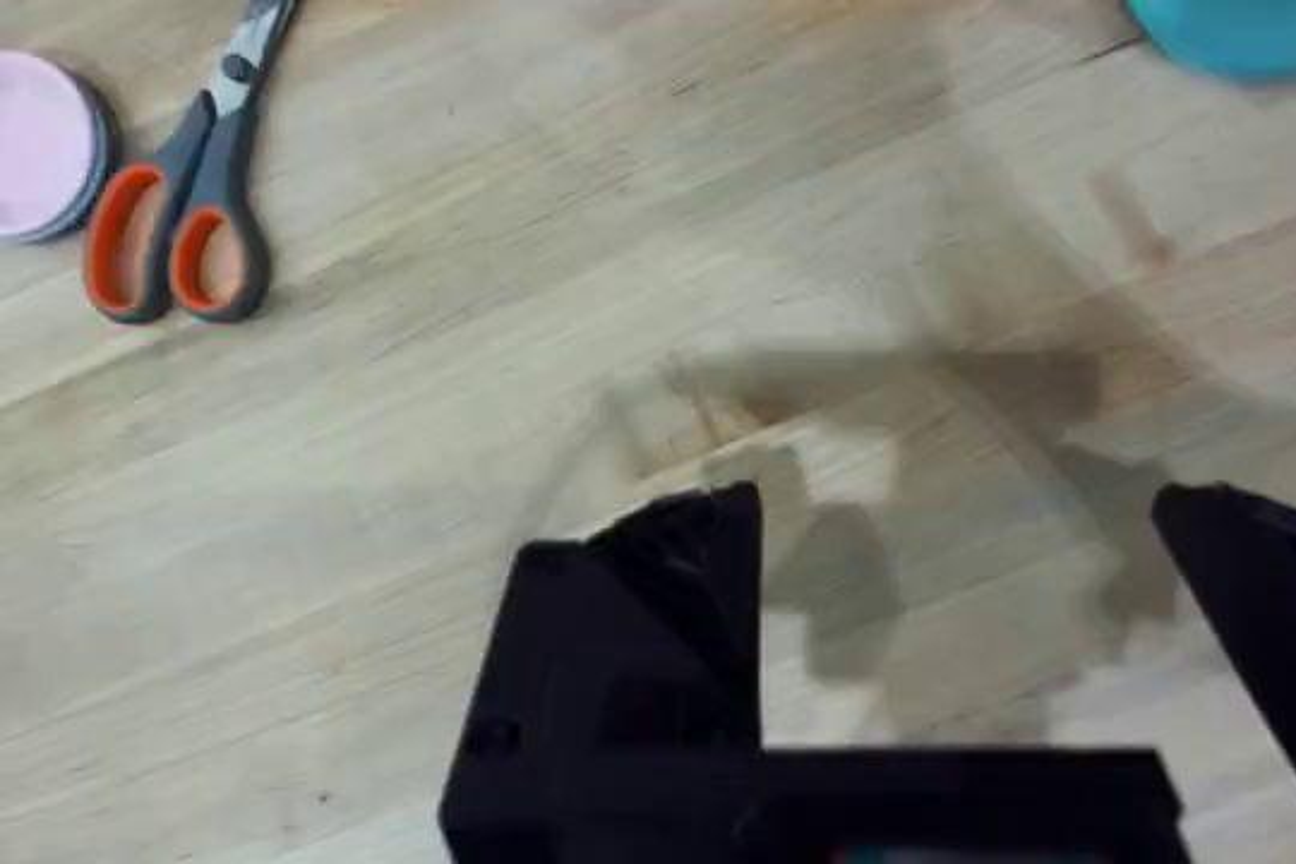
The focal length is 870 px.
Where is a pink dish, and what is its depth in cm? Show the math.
Location: (44, 145)
Opposite edges: (62, 68), (62, 234)
Span in pixels = 234 - 68 = 166 px
Physical span ≈ 7.0 cm
Depth = focal length · physical span / span in pixels = 870 · 7.0 / 166 = 36.7 cm
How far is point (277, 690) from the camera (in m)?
0.38
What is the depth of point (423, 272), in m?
0.38
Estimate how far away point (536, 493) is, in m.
0.37
